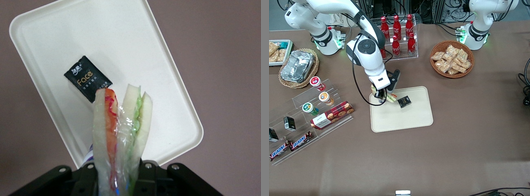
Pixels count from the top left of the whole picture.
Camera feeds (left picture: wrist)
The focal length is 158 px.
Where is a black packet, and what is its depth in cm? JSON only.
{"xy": [88, 79], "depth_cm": 28.7}
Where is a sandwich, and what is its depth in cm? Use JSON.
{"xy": [122, 135], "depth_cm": 12.2}
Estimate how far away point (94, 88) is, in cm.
28.9
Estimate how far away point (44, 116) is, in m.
0.30
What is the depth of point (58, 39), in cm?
30.8
